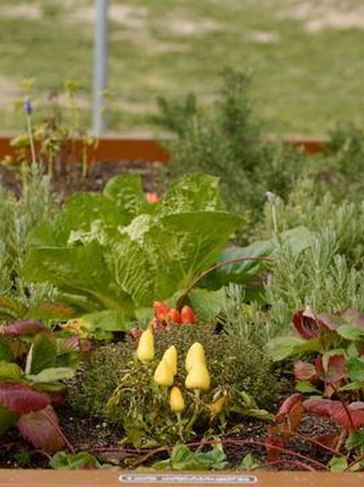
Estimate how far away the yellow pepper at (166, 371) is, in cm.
352.3
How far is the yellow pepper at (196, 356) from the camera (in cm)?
355.9
